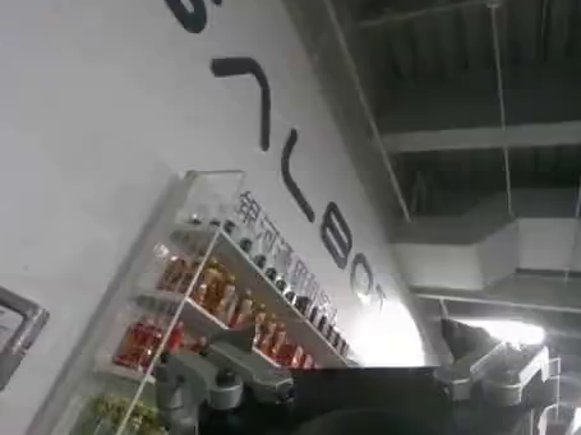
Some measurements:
### Would point <72, 18> be farther from the viewpoint than point <433, 115>? (Y/N)
N

### How far is point <51, 227> from where the picture was taken? Measure in feet. Tell me briefly.
Looks like 5.2 ft.

### Between point <571, 226> and point <150, 295>, what's the distance? Measure in feet. Tell me briefly.
It's about 13.6 ft.

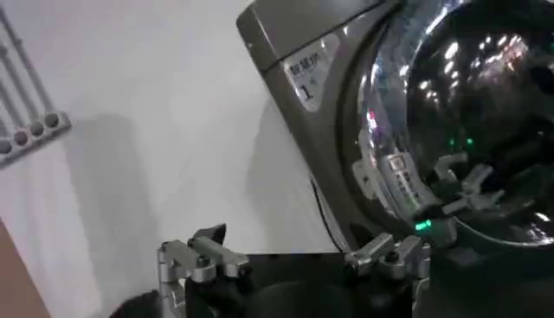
### Would point <45, 216> be farther from the viewpoint than point <423, 86>? (Y/N)
Y

### How far is point <295, 109> from where the picture was taken? Measure in feet. Tell me briefly.
Looks like 2.0 ft.

### Between point <202, 168> and point <45, 216>, what's the distance? Measure in feet. Tell me briefly.
It's about 2.9 ft.

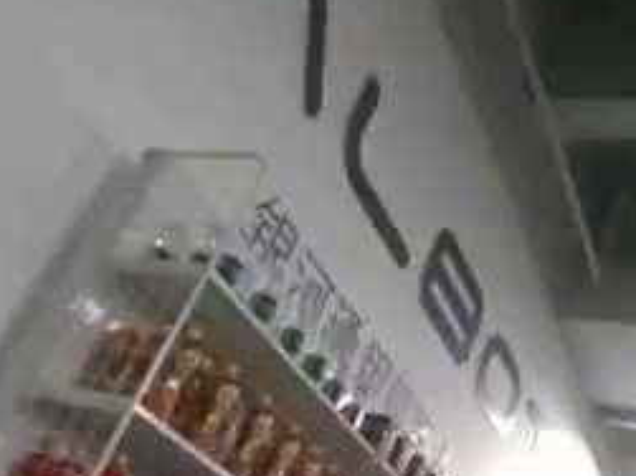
### Would point <198, 94> be farther from the viewpoint than point <480, 92>? (Y/N)
N

### How far is point <292, 140> from where the picture was taken? Measure in feet. Tell me briefly.
Looks like 8.8 ft.

### Between point <292, 140> and point <480, 92>, what's the distance? Measure in feet. Tell me briefly.
It's about 4.7 ft.

